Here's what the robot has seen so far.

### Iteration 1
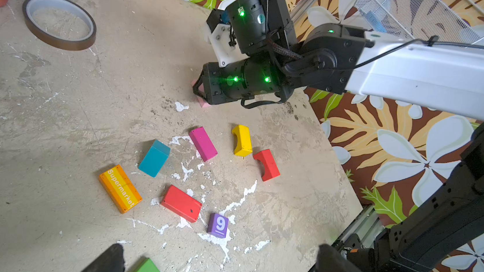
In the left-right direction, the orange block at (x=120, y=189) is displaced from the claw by 13.2 cm to the left.

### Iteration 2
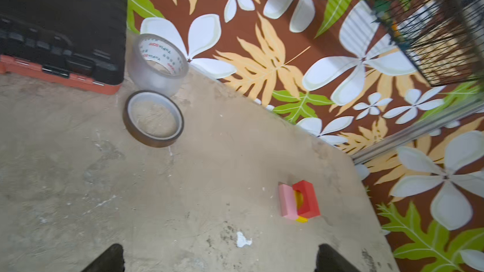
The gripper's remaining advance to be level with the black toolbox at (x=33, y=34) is 17.7 cm.
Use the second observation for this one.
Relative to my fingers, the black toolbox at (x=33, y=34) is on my left.
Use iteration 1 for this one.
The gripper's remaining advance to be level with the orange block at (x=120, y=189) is 15.1 cm.
